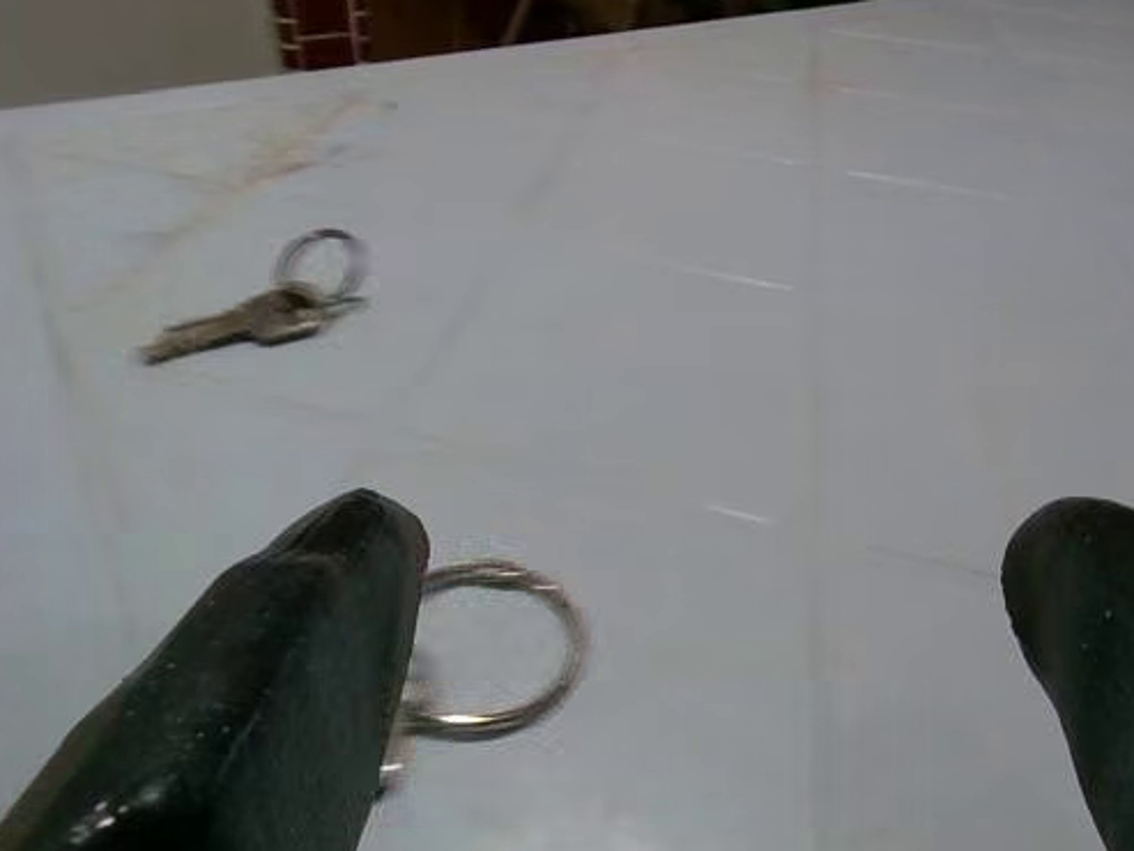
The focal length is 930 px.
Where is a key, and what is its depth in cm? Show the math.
Pixel: (293, 311)
Endpoints: (140, 355), (328, 301)
Size in the image = sqrt((328 - 140)^2 + (355 - 301)^2) = 196 px
Real size: about 5.3 cm
Distance = focal length * real size / size in the image = 930 * 5.3 / 196 = 25.1 cm
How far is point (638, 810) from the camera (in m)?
0.155
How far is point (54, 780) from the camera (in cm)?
5.9
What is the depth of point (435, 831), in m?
0.151
